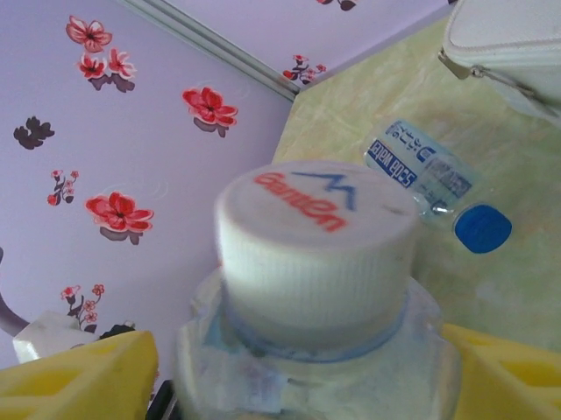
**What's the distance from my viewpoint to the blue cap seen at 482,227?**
9.1 inches

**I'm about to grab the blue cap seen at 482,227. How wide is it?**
1.3 inches

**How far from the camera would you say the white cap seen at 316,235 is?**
2.7 inches

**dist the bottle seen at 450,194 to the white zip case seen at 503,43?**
3.8 inches

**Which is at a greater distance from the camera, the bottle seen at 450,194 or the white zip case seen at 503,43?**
the bottle

